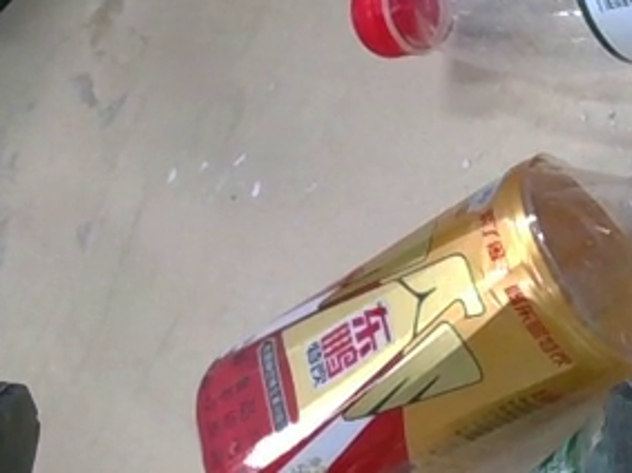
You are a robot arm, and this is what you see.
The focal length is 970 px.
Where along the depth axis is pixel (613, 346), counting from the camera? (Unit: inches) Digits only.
9.5
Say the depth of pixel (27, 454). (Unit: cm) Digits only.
14.5
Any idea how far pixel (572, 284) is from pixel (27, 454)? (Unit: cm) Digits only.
14.3
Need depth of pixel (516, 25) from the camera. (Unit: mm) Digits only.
285
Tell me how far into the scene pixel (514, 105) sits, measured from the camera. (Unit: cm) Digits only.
33.7
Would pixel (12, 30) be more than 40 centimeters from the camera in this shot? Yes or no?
Yes.
